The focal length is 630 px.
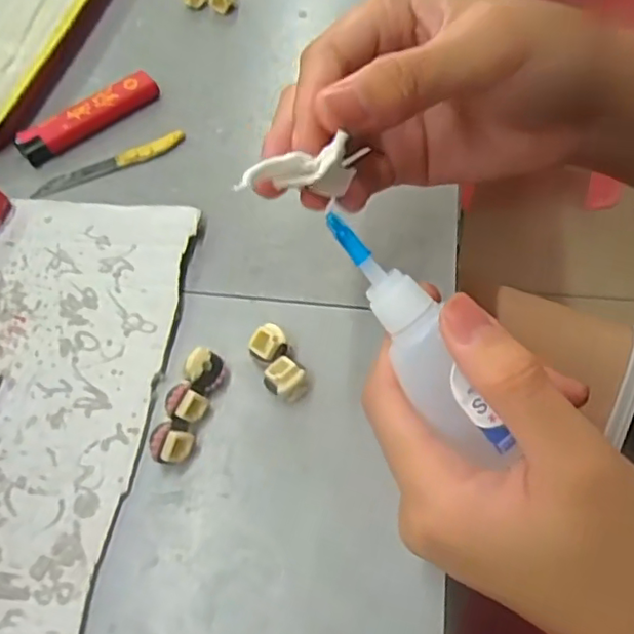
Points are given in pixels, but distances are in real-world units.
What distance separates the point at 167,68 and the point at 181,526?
257mm

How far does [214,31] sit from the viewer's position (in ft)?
1.237

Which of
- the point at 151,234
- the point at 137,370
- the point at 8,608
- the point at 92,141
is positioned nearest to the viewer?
the point at 8,608

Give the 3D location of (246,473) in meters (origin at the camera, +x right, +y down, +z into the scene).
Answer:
(-0.027, 0.060, 0.238)

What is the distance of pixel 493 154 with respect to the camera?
0.239m

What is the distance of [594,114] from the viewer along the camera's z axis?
227 mm

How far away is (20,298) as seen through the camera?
279 mm

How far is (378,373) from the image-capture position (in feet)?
0.651

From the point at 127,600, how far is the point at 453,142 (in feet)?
0.670

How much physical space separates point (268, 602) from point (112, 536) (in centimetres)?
6.2

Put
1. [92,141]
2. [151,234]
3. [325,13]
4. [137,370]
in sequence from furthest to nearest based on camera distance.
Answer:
1. [325,13]
2. [92,141]
3. [151,234]
4. [137,370]

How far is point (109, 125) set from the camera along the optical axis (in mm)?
333

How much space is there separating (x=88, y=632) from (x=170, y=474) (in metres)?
0.058

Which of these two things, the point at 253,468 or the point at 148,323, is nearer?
the point at 253,468

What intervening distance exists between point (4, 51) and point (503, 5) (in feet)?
1.001

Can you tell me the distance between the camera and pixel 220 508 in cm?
23.2

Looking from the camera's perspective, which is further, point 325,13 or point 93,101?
point 325,13

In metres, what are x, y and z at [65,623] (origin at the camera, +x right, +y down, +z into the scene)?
(-0.085, 0.103, 0.211)

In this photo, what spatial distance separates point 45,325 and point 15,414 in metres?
0.041

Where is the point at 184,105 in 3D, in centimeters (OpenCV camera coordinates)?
(-7.3, -11.6, 34.3)

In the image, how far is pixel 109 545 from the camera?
0.226 metres

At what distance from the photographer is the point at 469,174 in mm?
246

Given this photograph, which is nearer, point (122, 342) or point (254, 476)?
point (254, 476)
